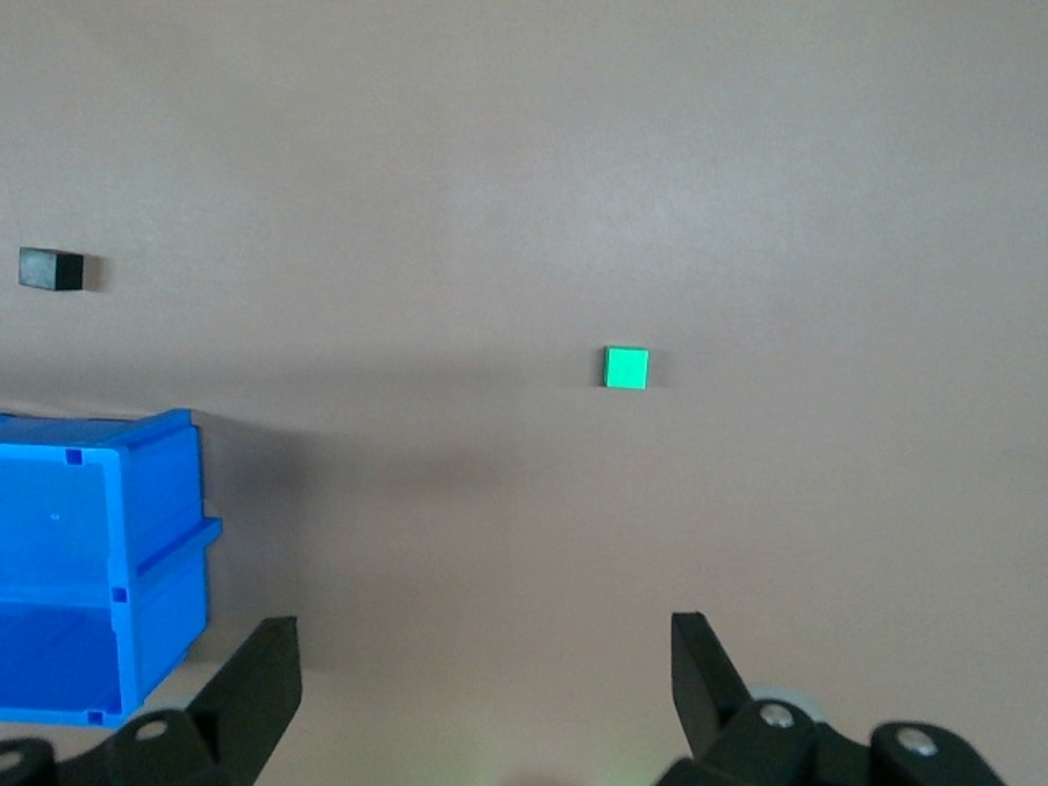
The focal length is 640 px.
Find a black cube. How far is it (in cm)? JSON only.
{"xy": [54, 269], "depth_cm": 59.1}
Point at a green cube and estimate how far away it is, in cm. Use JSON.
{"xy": [624, 365], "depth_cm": 58.2}
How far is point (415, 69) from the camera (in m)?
0.567
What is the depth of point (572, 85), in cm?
56.3
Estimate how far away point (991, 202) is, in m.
0.563
